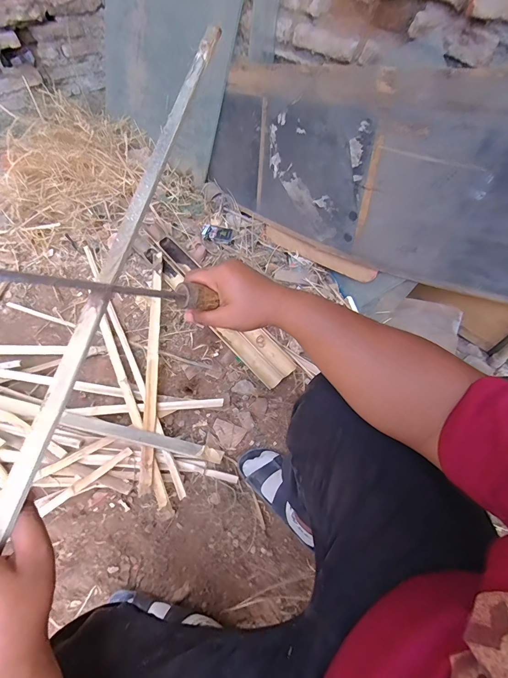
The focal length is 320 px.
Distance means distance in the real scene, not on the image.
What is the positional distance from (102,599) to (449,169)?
45.38 inches

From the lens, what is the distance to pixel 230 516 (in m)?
0.718

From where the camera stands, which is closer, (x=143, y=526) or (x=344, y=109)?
(x=143, y=526)

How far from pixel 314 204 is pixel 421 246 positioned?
1.087ft

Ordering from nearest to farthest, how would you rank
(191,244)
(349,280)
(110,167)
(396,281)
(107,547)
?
(107,547), (396,281), (349,280), (191,244), (110,167)

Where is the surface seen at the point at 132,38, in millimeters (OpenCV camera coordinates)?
(-495, -1219, 1318)

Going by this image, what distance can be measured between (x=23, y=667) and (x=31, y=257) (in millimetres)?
1221

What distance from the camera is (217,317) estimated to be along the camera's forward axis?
1.271 ft

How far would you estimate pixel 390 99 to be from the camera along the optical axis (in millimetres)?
721

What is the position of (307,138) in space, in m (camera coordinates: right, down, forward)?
(0.150, -0.559, 0.904)

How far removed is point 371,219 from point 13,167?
4.090 ft

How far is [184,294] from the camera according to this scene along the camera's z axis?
36.5 centimetres

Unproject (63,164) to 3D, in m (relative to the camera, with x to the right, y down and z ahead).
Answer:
(-0.708, -0.649, 1.206)

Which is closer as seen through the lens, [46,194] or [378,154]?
[378,154]

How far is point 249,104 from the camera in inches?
41.33

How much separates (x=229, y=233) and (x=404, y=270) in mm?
611

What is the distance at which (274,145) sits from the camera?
3.329ft

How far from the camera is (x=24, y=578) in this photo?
0.249m

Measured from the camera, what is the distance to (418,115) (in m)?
0.689

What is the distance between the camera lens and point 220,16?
1051mm

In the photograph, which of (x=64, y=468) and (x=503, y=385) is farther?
(x=64, y=468)

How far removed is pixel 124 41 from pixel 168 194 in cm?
70.4

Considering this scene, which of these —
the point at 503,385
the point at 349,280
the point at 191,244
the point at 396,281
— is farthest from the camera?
the point at 191,244
